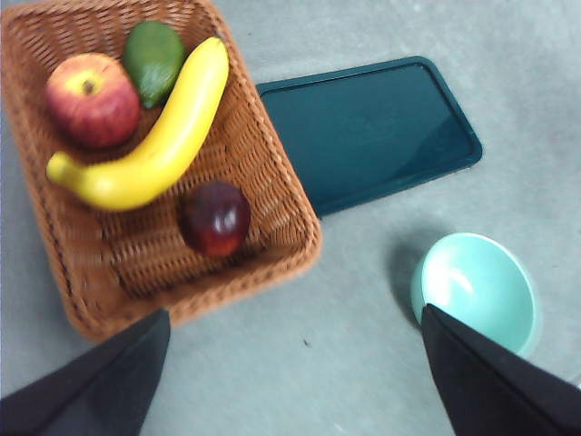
Input: For the dark maroon plum to end up at the red apple, does it shift right or left?
Output: left
Input: If the robot picked up the dark green tray at (367, 131), which horizontal direction would it need to carry it to reach the red apple?
Output: left
Input: gripper goes 160 mm forward, fingertips past the dark green tray at (367, 131)?
Output: no
Input: Seen from the wrist camera, is moving the yellow banana toward the brown wicker basket at (290, 205) a move to the right or to the left?
Output: right
Input: How do I get the dark green tray at (367, 131) to the location of the green fruit at (153, 57)? Answer in camera directions: left/right, up/down, forward/back.
Output: 205 mm to the left; 39 mm up; 117 mm back
Input: For moving the dark maroon plum to the dark green tray at (367, 131), state the direction in the image: up or down.
Output: up
Input: For the gripper to back away from the red apple, is the correct image-space direction up or down?
Output: down
Input: Benchmarked against the dark green tray at (367, 131), is the red apple farther or closer from the viewer's standpoint?
Output: closer
